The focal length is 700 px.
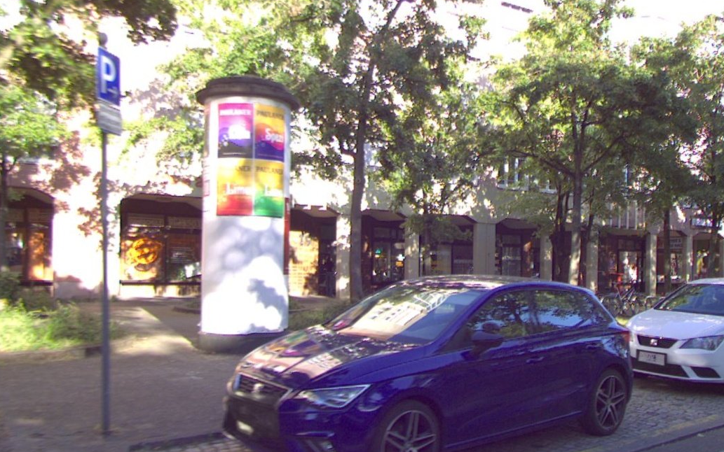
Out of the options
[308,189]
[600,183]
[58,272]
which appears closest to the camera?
[58,272]

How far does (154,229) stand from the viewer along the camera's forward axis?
25.5 metres

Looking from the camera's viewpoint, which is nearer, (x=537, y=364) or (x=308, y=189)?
(x=537, y=364)

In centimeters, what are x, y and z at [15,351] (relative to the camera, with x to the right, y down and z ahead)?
(-475, 168, 978)

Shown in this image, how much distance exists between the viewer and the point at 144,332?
13.4 metres

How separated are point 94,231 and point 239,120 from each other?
12898 mm

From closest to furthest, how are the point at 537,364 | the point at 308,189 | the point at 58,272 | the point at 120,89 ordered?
the point at 537,364
the point at 120,89
the point at 58,272
the point at 308,189

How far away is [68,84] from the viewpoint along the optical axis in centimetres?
685

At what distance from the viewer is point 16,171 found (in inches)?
832

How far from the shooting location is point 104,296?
22.2 metres

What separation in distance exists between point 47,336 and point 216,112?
413 cm

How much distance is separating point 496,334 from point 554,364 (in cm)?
66

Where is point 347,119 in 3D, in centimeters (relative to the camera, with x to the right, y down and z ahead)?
(-29, -221, 1536)

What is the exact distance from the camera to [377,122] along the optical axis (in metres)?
15.2

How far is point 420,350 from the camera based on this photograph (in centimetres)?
497

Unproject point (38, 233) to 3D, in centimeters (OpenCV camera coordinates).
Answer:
(-1077, 27, 2398)

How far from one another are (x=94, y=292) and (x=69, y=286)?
74 centimetres

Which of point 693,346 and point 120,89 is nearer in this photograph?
point 120,89

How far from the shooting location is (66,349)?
1021cm

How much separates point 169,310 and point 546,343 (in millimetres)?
14773

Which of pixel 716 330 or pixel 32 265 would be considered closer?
pixel 716 330

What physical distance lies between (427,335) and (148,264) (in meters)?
22.6

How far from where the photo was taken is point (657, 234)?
35866 millimetres
